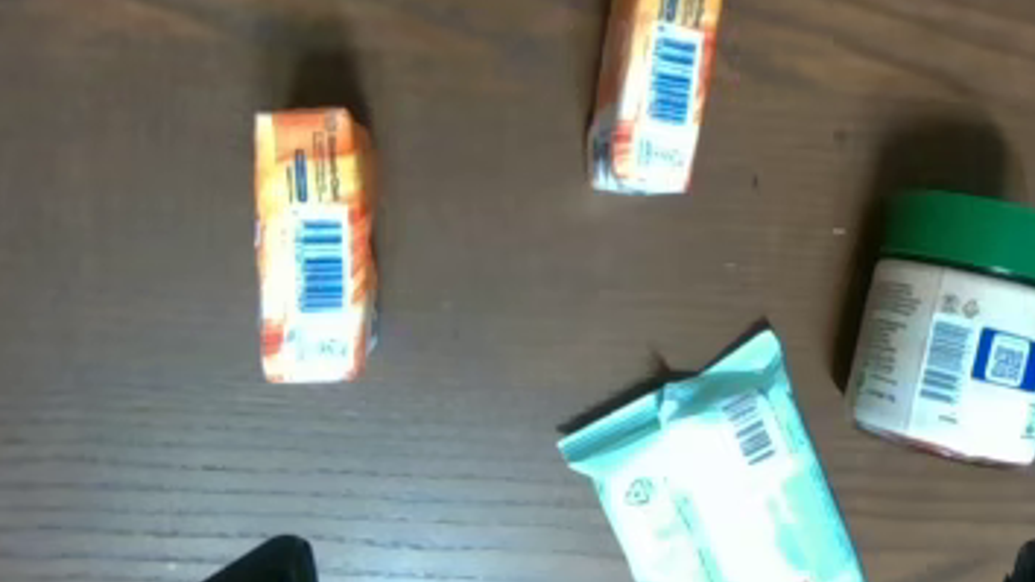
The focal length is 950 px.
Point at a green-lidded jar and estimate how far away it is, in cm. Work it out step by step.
Location: (980, 255)
Edge pixels: (937, 451), (993, 199)
Apparent size = √((993 - 937)² + (451 - 199)²) = 258 px
Physical size ≈ 8.2 cm
Distance = focal length × physical size / apparent size = 950 × 8.2 / 258 = 30.2 cm
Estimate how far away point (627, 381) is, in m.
0.337
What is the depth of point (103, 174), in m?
0.288
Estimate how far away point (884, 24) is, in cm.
35.8
